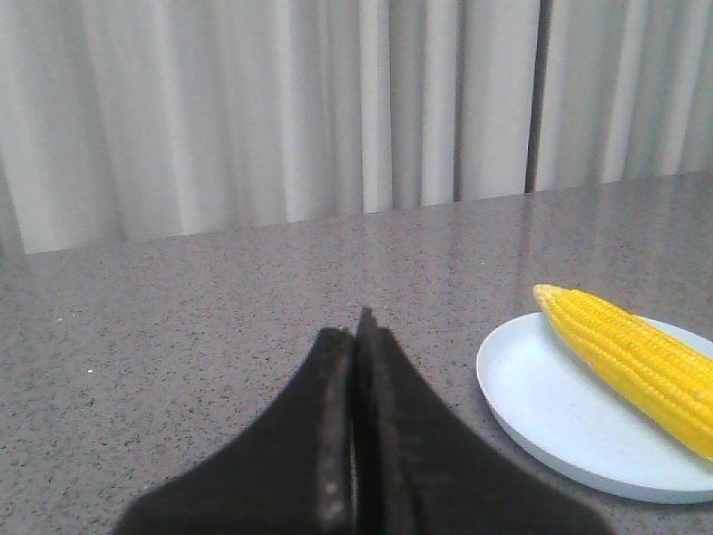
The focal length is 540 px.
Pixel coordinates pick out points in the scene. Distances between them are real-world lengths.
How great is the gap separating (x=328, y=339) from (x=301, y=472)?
4.7 centimetres

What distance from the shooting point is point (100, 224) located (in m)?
0.683

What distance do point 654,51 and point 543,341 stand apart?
588 mm

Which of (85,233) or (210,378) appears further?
(85,233)

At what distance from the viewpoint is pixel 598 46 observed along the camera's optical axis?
0.777 m

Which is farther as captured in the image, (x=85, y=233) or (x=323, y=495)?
(x=85, y=233)

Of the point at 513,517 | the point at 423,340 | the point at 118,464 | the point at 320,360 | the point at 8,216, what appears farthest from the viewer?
the point at 8,216

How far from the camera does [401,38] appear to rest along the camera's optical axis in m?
0.698

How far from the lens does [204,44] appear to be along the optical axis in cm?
63.9

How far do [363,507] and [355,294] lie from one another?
1.422 ft

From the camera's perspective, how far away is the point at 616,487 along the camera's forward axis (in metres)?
0.291

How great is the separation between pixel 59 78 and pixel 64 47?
0.112ft

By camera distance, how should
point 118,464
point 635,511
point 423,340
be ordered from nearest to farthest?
point 635,511, point 118,464, point 423,340

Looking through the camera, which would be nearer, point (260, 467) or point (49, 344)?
point (260, 467)

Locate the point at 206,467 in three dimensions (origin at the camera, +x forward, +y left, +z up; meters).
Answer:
(0.066, 0.018, -0.027)

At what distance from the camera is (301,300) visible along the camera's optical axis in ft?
1.706

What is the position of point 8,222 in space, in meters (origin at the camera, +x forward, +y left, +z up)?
(0.657, 0.416, 0.024)

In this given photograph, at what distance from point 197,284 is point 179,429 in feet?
0.713

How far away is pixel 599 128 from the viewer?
82.6 cm

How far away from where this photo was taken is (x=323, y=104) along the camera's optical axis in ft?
2.310

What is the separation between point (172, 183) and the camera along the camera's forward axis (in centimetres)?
67.5

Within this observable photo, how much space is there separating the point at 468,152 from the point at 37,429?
620mm

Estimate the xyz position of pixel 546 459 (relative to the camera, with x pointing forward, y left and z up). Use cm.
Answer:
(31.5, -10.8, -12.4)
